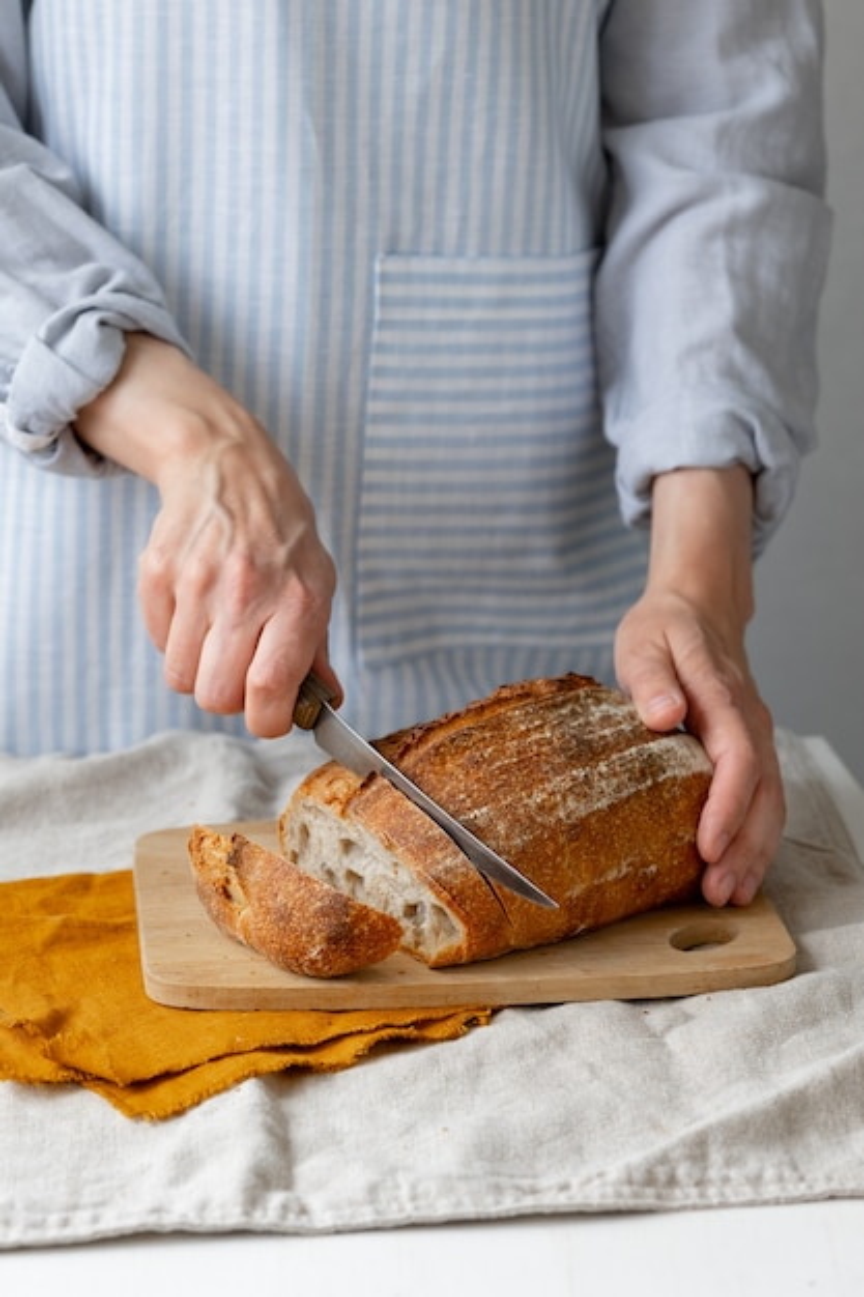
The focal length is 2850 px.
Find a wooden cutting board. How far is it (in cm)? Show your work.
Location: (409, 983)
Opposite edges: (141, 945), (794, 964)
Span in pixels = √((794 − 141)² + (964 − 945)²) = 653 px
Real span ≈ 33.2 cm
Depth = focal length × real span ÷ span in pixels = 2850 × 33.2 ÷ 653 = 144.9 cm
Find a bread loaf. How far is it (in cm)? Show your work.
Location: (523, 809)
Opposite edges: (257, 900), (705, 788)
Span in pixels = √((705 − 257)² + (900 − 788)²) = 462 px
Real span ≈ 24.1 cm
Depth = focal length × real span ÷ span in pixels = 2850 × 24.1 ÷ 462 = 148.7 cm
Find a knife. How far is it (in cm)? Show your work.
Location: (380, 765)
Opposite edges: (297, 697), (556, 908)
Span in pixels = √((556 − 297)² + (908 − 697)²) = 334 px
Real span ≈ 17.4 cm
Depth = focal length × real span ÷ span in pixels = 2850 × 17.4 ÷ 334 = 148.5 cm
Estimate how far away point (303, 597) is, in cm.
146.8
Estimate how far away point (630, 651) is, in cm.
160.5
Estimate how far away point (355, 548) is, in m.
1.78
